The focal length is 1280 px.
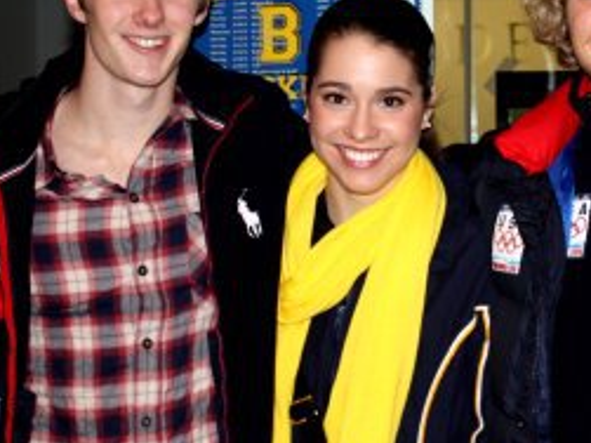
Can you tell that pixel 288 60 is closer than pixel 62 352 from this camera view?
No

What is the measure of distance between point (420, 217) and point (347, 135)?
0.19 meters

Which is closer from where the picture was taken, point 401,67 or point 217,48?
point 401,67

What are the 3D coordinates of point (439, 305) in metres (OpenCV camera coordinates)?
(0.24, 0.14, 2.10)

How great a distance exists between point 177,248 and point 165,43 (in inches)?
14.2

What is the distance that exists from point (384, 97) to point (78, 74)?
0.61m

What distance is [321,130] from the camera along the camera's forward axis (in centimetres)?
220

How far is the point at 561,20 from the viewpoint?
94.1 inches

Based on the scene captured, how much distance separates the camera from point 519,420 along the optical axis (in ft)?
6.84

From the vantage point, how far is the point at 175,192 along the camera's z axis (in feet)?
7.52

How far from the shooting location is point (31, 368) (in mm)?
2205

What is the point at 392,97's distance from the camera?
86.0 inches

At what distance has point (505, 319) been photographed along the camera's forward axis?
2.11 metres

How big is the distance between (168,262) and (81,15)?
493mm

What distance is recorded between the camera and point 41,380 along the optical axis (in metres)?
2.20

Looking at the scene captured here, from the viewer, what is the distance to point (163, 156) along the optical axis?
2.31m

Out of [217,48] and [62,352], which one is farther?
[217,48]

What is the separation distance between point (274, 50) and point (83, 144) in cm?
97

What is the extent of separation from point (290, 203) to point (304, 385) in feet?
1.12

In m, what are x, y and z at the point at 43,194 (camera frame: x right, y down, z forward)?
(-0.43, -0.05, 2.26)

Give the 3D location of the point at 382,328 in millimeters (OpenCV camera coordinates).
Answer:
(143, 176, 2097)
